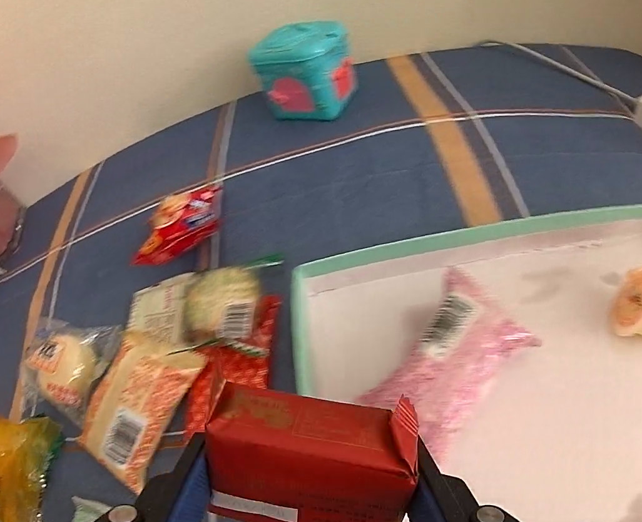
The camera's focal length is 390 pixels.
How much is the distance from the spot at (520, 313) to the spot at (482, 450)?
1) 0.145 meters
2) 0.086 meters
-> 2)
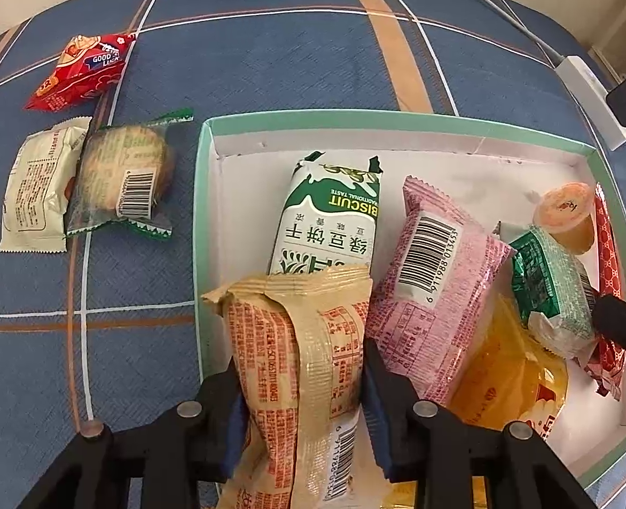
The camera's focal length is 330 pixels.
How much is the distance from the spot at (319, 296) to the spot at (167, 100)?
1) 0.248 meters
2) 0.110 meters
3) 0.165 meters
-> 3)
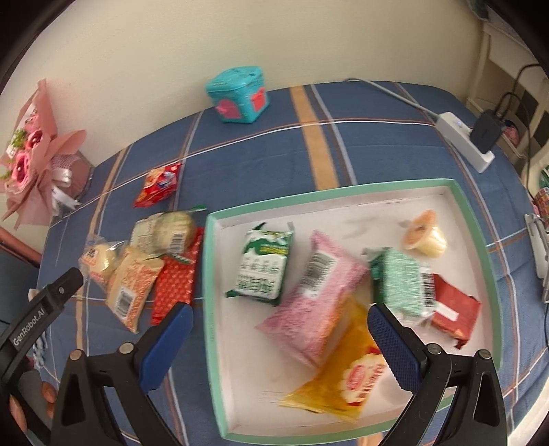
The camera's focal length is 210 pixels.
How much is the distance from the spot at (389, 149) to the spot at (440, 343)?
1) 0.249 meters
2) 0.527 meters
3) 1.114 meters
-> 1)
